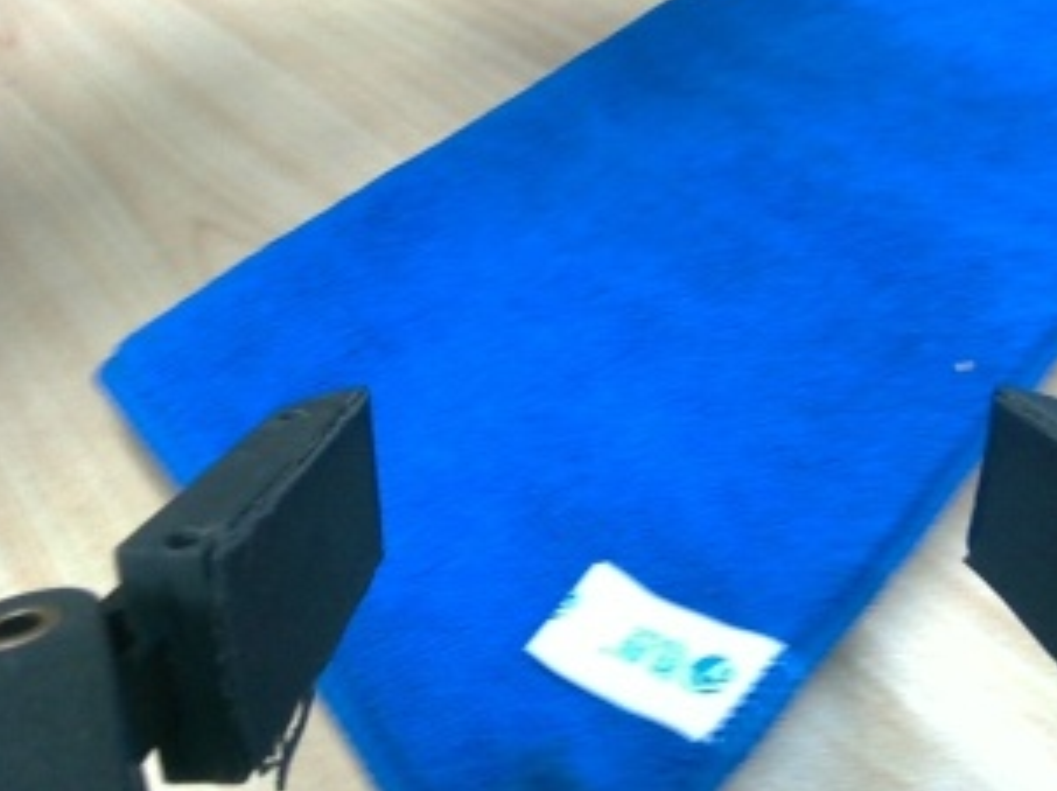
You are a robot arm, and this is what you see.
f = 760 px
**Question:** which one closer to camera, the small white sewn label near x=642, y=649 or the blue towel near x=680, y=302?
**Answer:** The small white sewn label.

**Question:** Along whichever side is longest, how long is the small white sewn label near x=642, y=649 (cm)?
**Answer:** Approximately 3.5 centimeters.

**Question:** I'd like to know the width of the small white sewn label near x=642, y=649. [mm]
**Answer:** Approximately 19 millimeters.

